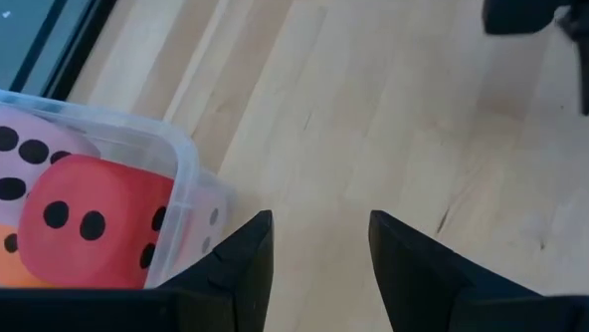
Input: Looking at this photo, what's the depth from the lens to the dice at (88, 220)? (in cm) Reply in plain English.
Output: The dice at (88, 220) sits 19.1 centimeters from the camera.
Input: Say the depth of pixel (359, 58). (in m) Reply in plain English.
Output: The distance from the camera to pixel (359, 58) is 0.368 meters.
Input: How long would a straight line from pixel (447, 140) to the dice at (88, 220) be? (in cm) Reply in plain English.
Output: As the crow flies, pixel (447, 140) to the dice at (88, 220) is 32.5 centimeters.
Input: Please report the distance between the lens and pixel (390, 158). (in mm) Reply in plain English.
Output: In this image, the depth of pixel (390, 158) is roughly 340 millimeters.
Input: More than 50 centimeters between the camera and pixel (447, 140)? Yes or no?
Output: No.
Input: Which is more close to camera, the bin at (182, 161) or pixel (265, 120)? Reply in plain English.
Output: Depth-wise, of the bin at (182, 161) and pixel (265, 120), the nearer is the bin at (182, 161).
